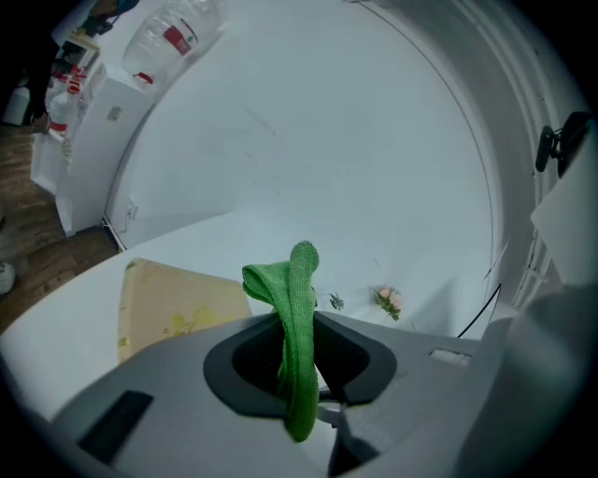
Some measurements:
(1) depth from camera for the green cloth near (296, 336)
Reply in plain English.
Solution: The estimated depth of the green cloth near (296, 336) from the camera is 8.8 cm.
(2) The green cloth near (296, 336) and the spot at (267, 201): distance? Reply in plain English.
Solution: Measured in 3D, the distance from the green cloth near (296, 336) to the spot at (267, 201) is 47.8 cm.
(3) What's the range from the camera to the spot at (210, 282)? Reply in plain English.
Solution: Seen from the camera, the spot at (210, 282) lies at a depth of 17.3 cm.
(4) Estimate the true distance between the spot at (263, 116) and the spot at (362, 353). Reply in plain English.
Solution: As the crow flies, the spot at (263, 116) to the spot at (362, 353) is 63.9 cm.
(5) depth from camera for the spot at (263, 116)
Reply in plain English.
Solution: The distance between the lens and the spot at (263, 116) is 40.9 cm.
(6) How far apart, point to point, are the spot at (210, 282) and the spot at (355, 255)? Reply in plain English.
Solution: Straight-line distance, the spot at (210, 282) to the spot at (355, 255): 55.0 cm.
